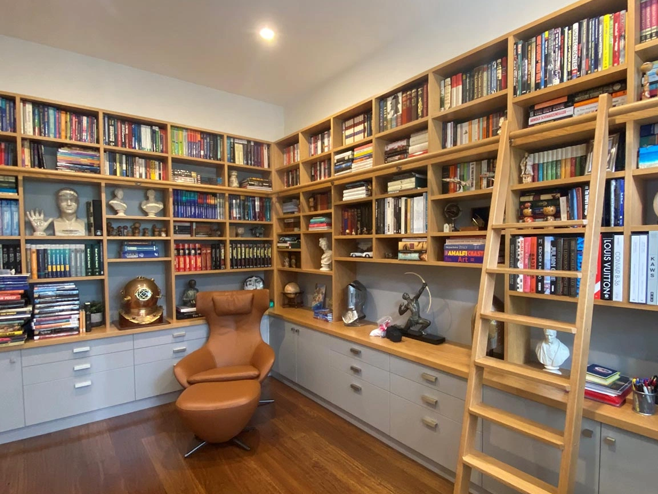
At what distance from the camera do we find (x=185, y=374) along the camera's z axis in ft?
9.50

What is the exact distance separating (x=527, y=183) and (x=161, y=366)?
11.2 feet

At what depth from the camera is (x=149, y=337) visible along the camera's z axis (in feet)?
11.0

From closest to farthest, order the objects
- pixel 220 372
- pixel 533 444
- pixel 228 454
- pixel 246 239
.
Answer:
pixel 533 444 → pixel 228 454 → pixel 220 372 → pixel 246 239

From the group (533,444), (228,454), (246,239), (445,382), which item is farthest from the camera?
(246,239)

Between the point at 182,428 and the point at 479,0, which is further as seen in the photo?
the point at 182,428

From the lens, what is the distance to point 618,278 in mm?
1462

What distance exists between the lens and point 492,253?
67.6 inches

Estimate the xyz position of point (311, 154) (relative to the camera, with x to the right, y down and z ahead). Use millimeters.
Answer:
(-161, -980, 3821)

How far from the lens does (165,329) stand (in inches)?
134

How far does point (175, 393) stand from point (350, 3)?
3661 mm

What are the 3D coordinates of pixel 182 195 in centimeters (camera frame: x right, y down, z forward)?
(-147, -52, 379)

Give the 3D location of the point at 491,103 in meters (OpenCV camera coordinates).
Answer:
(1.02, -0.88, 2.10)

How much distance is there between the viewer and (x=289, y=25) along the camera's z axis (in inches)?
110

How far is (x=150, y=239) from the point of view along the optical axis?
3570 mm

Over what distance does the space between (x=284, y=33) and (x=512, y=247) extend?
2417 mm

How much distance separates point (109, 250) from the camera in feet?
11.6

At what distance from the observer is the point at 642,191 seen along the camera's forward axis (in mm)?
1547

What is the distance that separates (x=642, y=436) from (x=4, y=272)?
13.6ft

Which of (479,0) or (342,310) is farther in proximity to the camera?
(342,310)

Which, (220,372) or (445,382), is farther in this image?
(220,372)

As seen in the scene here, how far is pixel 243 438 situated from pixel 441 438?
1527mm

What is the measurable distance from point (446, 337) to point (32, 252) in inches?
135
